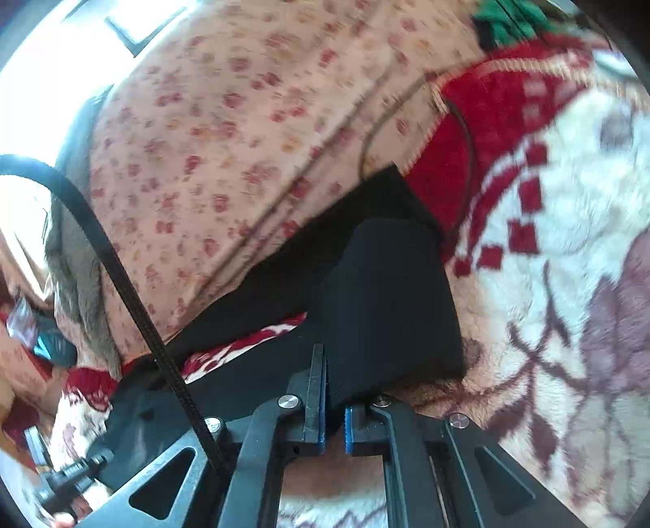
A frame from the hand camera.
Input: I need the actual distance from the spot at (x=466, y=111) to the pants at (x=386, y=301), not the on-screen one. Give it in inches. Number only.
Output: 8.2
Input: From the viewpoint of this shot, is the pants at (x=386, y=301) under 3 in away? Reply YES or NO.
Output: NO.
Input: Could you check which is nearer to the camera, the spot at (x=268, y=219) or the spot at (x=356, y=359)?
Output: spot at (x=356, y=359)
Input: From where the camera stands, is the spot at (x=231, y=112) or the spot at (x=512, y=257) closer?
Output: spot at (x=512, y=257)
